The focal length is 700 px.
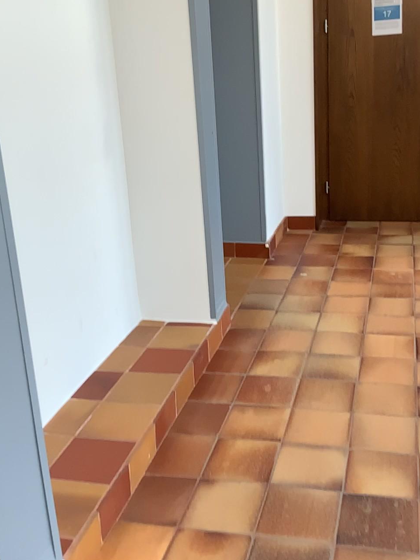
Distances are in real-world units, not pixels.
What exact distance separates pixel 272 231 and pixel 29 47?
2729mm

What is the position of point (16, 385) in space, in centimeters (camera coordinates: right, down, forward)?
(-47, 25, 175)

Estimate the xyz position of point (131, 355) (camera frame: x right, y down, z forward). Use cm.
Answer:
(-36, 34, 324)

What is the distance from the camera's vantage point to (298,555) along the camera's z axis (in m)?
2.11

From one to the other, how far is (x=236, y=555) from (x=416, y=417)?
1.00 meters

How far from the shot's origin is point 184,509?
235 cm

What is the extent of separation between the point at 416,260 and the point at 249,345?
163 centimetres

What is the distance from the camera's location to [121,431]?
2.61 meters

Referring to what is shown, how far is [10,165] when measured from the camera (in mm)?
2371

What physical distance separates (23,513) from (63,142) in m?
1.45

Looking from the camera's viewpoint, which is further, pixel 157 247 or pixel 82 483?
pixel 157 247

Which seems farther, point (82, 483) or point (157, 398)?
point (157, 398)

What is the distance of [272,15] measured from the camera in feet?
14.6

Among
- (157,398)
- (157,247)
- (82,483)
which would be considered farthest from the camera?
(157,247)

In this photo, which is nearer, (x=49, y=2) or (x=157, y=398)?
(x=49, y=2)

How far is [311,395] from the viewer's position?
2994mm

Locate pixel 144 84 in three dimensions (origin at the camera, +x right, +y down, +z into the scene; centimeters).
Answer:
(-30, -90, 315)

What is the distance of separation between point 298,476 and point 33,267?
3.88 feet

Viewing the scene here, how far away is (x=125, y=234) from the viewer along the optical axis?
134 inches

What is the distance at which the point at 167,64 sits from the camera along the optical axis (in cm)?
312

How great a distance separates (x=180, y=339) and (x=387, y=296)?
130cm

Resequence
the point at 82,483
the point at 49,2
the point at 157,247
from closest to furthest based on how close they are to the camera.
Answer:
1. the point at 82,483
2. the point at 49,2
3. the point at 157,247

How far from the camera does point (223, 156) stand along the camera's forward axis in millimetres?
4568
